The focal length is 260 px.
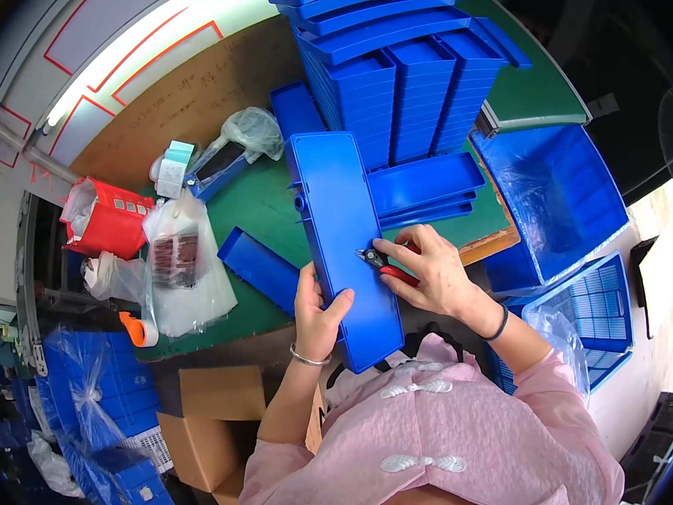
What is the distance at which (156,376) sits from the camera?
1278 mm

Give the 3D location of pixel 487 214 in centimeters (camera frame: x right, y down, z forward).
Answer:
(39.7, -10.0, 59.0)

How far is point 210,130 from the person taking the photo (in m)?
0.601

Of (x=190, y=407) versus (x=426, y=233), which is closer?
(x=426, y=233)

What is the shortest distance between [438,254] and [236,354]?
128.3 centimetres

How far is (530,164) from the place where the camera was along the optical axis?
0.989 metres

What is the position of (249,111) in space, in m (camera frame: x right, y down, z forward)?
(-0.216, -0.353, 0.550)

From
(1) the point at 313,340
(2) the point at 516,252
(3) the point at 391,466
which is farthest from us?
(2) the point at 516,252

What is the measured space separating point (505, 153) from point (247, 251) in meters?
1.086

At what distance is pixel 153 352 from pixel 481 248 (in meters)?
0.949

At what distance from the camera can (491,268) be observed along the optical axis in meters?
0.891

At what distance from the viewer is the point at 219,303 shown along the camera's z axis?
23.24 inches

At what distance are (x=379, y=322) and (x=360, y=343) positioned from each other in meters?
0.039

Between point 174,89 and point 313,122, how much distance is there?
356 mm

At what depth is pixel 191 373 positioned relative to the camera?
0.676 m

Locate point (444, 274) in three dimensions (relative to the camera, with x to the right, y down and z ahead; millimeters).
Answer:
(123, 25, 275)

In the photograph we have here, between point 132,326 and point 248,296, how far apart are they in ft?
1.265

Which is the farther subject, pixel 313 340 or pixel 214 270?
pixel 214 270

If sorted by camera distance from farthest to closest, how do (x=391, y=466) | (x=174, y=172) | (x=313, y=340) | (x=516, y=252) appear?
(x=516, y=252), (x=174, y=172), (x=313, y=340), (x=391, y=466)

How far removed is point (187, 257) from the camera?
0.634 meters

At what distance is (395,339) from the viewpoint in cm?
34.2

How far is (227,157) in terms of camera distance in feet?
2.097
